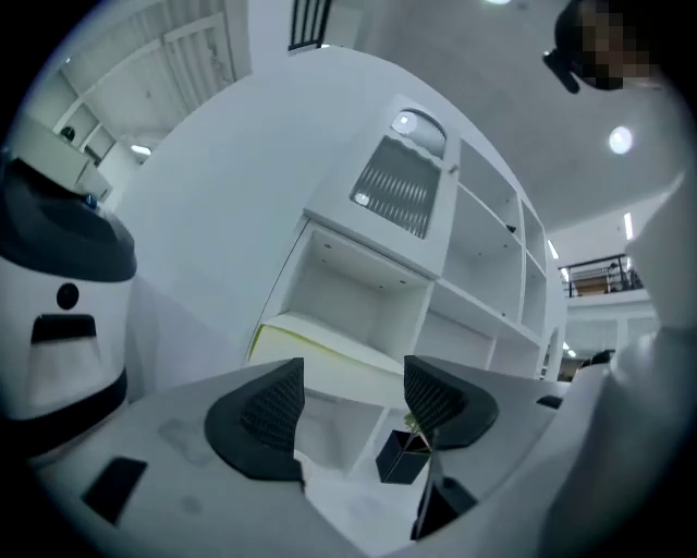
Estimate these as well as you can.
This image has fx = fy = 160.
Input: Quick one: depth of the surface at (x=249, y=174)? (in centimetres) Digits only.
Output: 49.5
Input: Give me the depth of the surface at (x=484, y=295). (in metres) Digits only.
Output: 0.557
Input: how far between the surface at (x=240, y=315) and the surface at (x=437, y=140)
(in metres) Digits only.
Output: 0.819
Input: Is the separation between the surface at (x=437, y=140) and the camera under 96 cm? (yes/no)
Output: Yes
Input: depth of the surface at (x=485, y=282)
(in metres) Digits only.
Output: 0.573
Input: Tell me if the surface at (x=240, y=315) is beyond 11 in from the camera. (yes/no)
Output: Yes
